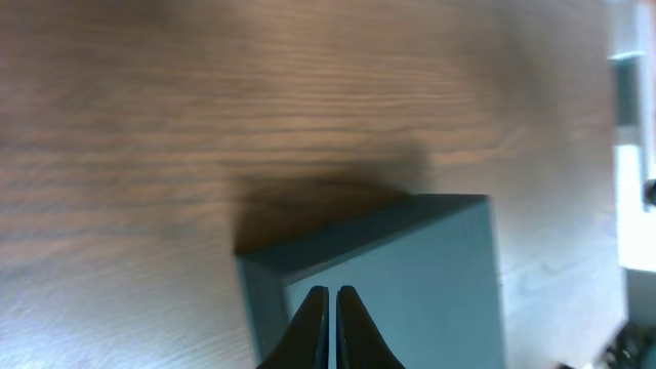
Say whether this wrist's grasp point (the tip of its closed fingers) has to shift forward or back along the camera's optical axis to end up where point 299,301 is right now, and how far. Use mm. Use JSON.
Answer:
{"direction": "forward", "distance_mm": 86}

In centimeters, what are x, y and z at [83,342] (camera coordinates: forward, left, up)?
(19.1, 14.3, -9.1)

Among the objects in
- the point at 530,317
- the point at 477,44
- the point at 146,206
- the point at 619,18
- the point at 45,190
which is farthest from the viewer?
the point at 619,18

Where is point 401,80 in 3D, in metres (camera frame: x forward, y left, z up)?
(0.341, -0.073, 0.107)

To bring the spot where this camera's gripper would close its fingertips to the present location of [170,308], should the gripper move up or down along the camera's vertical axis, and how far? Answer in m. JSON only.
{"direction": "down", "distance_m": 0.047}

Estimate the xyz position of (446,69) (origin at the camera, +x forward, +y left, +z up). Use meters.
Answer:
(0.384, -0.134, 0.134)

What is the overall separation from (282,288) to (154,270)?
0.093m

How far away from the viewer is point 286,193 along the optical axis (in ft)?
0.875

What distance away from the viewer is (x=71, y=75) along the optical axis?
0.615 ft

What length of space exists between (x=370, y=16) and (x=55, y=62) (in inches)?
9.87

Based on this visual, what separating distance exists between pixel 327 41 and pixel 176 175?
16.9cm

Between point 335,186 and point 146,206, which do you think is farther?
point 335,186

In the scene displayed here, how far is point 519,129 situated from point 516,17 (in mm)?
162

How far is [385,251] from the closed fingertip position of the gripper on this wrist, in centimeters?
12.5

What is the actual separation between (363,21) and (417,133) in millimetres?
126

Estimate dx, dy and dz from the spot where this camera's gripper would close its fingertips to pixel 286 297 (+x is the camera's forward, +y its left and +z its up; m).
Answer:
(0.083, 0.023, -0.027)

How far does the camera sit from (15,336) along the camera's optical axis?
0.573 ft

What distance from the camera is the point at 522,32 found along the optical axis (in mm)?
488

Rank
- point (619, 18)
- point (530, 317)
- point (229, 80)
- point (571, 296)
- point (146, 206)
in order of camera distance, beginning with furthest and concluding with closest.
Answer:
point (619, 18), point (571, 296), point (530, 317), point (229, 80), point (146, 206)

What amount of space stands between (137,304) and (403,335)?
173 millimetres

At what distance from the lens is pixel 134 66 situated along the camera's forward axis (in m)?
0.205

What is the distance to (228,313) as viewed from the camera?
0.240 m

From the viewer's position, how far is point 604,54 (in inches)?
27.21

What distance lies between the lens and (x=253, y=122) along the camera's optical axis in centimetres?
25.0

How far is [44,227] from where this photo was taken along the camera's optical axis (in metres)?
0.181

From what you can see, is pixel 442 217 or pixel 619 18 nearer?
pixel 442 217

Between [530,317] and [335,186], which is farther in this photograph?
[530,317]
